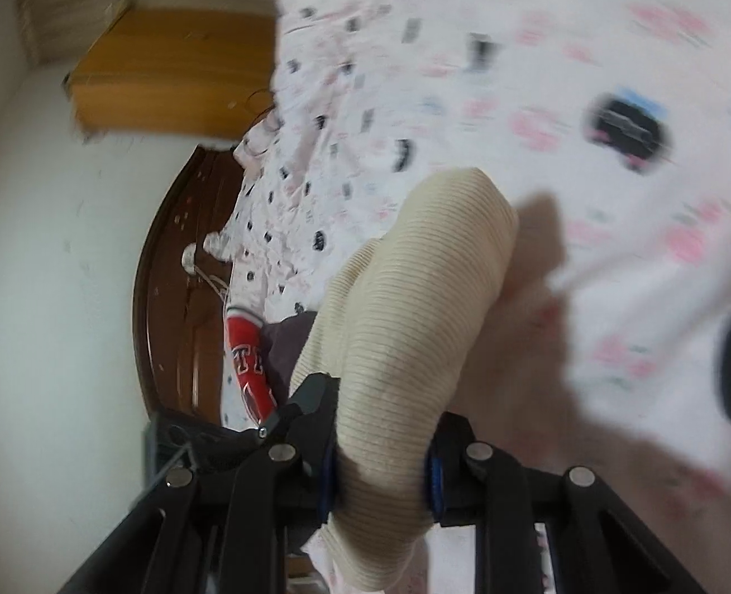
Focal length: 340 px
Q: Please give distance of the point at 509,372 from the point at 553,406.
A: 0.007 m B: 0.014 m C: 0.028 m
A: C
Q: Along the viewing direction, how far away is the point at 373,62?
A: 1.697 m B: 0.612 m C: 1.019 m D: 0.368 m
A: D
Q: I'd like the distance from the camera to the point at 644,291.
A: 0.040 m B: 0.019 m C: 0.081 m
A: C
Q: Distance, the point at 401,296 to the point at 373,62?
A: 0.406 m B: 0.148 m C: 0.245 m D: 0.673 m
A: A
